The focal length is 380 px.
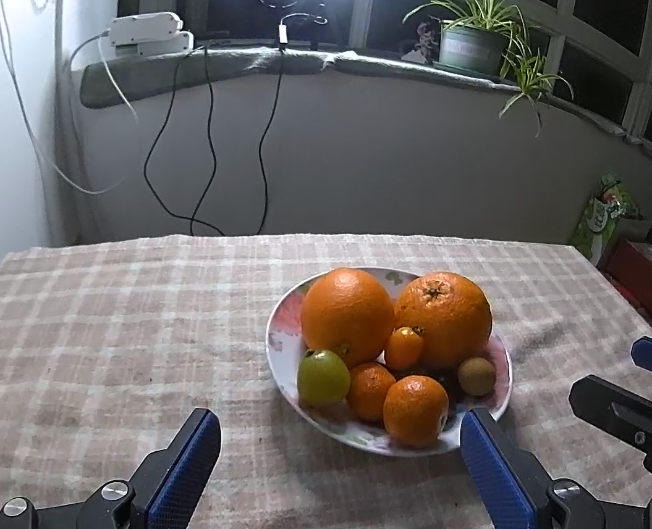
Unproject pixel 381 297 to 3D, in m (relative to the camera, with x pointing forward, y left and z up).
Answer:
(0.247, -0.036, -0.021)

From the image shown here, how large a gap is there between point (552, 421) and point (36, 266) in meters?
0.532

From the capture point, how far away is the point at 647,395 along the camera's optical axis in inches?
10.22

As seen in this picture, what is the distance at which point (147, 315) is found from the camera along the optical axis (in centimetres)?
30.2

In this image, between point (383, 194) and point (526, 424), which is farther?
point (383, 194)

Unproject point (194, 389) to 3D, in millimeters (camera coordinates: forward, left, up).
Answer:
(246, 94, -86)

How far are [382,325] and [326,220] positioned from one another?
1.734ft

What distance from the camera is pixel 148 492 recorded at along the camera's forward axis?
69 mm

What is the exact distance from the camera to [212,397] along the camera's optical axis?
243 mm

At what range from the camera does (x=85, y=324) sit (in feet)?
0.934

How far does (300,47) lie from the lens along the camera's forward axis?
643mm

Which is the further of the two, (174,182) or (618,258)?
(618,258)

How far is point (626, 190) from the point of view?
2.663 feet

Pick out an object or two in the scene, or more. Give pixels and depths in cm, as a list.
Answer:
- green fruit [324,376]: 20.4 cm
- worktop [101,347]: 26.6 cm
- kiwi [478,374]: 22.7 cm

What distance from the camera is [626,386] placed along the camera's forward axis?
27.0cm

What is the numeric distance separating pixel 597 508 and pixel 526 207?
0.898 meters

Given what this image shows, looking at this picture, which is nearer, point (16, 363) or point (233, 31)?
point (16, 363)

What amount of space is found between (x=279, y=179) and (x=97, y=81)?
38.4cm
